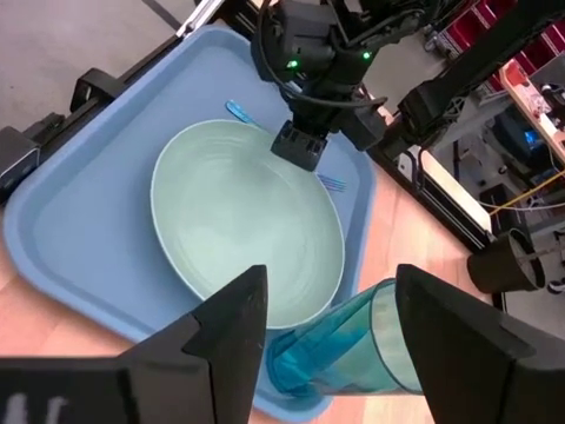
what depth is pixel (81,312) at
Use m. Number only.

0.286

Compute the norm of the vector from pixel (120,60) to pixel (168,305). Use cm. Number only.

142.8

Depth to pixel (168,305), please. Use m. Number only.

0.346

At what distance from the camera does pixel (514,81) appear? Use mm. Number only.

2256

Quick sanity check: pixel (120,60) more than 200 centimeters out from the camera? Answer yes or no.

No

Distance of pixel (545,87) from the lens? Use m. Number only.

2.282

